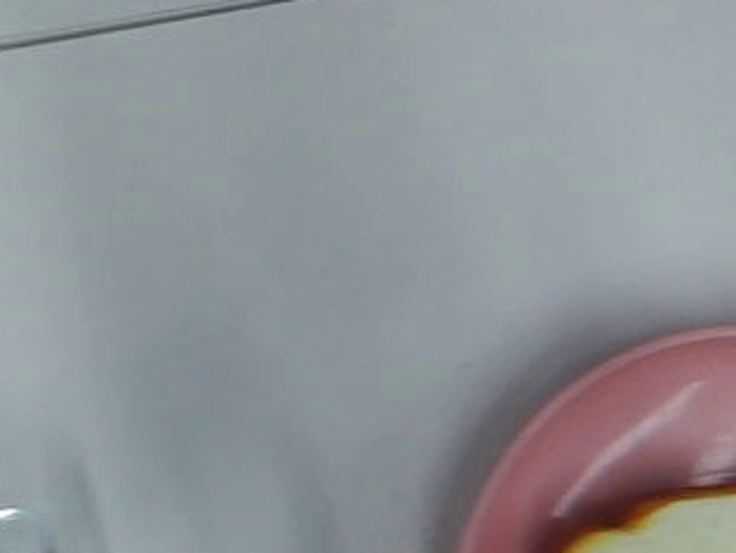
Distance from camera to pixel column 238, row 380: does it exceed 20 inches? -> nope
Depth of pixel column 52, row 518 from the viewer in inches? -> 13.5 inches.
At what distance from the camera does pixel column 264, row 45 appear in inches? -> 14.7 inches.
Let me know whether pixel column 727, row 210 is farther from the camera than 30 inches. -> nope
How far is pixel column 553, row 318 from where the picture was taken in inches? -> Depth: 14.7 inches.
